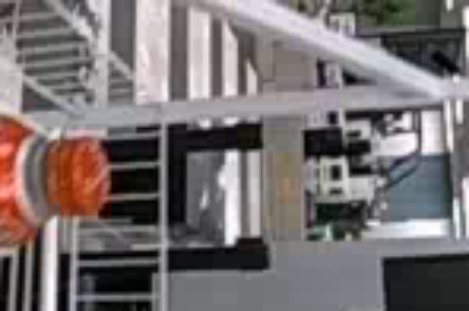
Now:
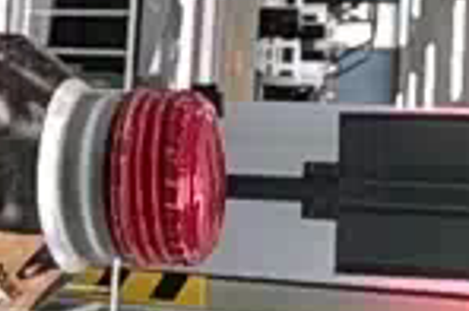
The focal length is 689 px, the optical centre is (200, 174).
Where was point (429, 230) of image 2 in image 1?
out of view
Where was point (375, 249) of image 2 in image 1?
out of view
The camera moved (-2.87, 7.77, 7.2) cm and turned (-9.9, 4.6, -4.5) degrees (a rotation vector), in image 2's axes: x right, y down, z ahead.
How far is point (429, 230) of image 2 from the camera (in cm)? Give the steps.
In image 1: out of view, so can't triangulate
Depth: about 132.8 cm
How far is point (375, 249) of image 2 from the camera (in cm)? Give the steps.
In image 1: out of view, so can't triangulate
Depth: about 135.7 cm
